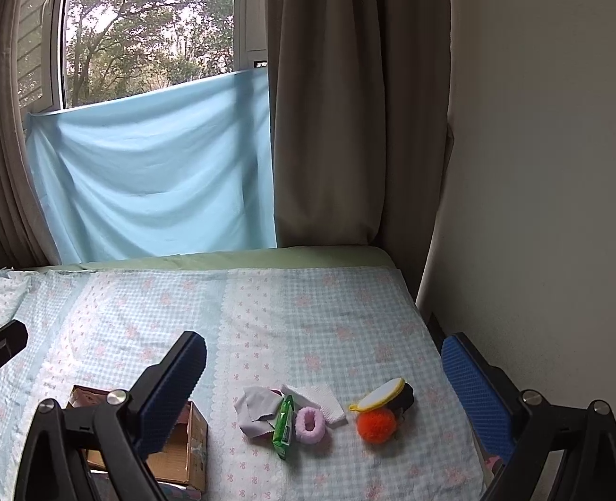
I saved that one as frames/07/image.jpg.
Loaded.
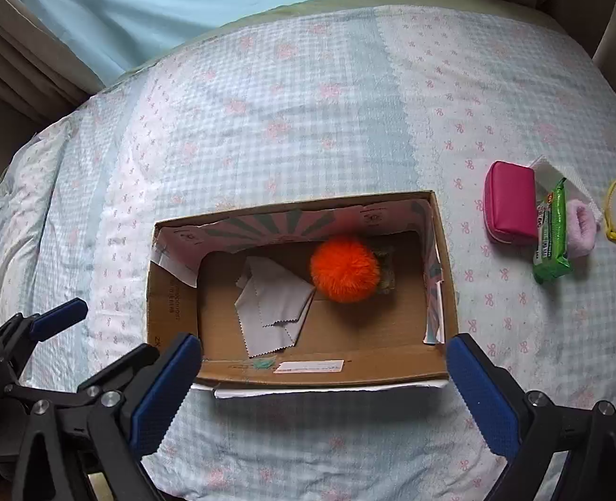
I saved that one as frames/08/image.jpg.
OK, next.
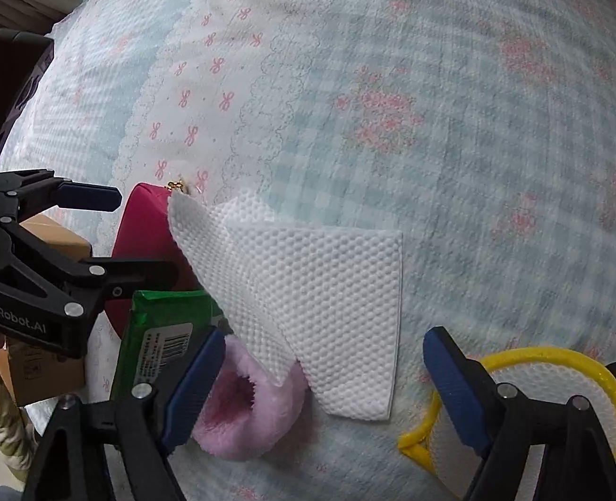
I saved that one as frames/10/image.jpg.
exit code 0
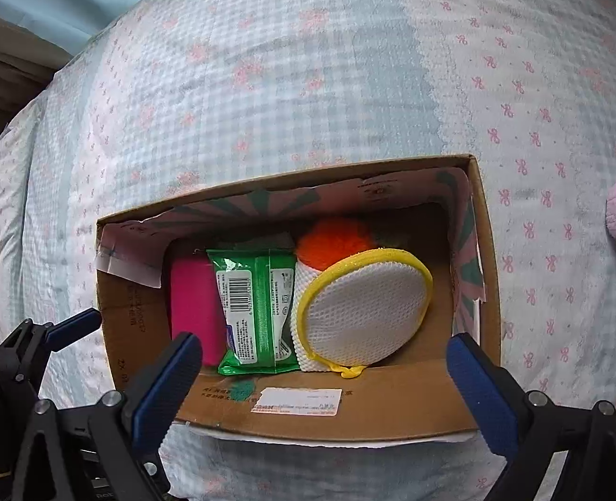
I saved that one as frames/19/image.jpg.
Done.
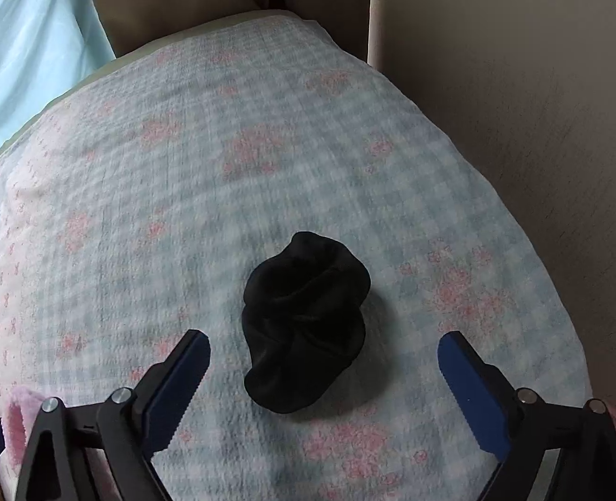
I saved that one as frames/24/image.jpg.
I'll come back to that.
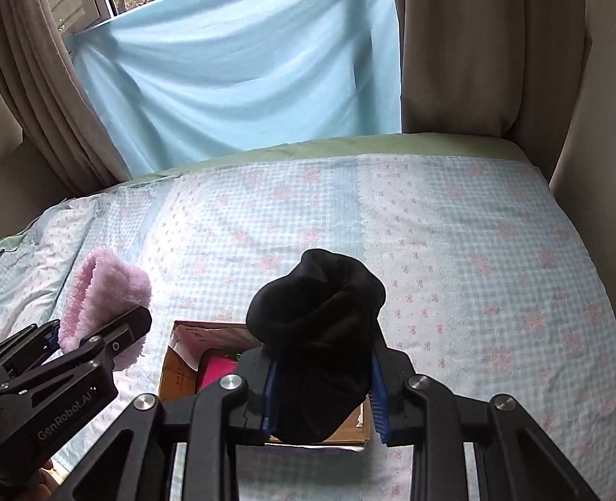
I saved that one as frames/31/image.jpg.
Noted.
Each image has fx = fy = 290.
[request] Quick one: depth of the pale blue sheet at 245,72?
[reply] Approximately 88 centimetres
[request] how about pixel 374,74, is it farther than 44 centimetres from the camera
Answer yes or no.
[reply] Yes
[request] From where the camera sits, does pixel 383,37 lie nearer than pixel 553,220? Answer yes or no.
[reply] No
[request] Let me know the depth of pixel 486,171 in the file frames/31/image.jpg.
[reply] Approximately 64 centimetres
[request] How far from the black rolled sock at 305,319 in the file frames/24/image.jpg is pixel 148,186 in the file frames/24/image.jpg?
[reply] Approximately 17 centimetres
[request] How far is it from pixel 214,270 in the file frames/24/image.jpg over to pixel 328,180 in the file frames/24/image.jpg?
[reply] Approximately 9 centimetres
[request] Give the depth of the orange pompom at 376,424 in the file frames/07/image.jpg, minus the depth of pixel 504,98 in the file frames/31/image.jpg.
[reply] -16 centimetres
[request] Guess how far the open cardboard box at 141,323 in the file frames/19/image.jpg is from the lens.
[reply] Approximately 26 centimetres
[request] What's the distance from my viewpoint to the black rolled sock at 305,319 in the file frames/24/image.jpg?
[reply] Approximately 11 centimetres
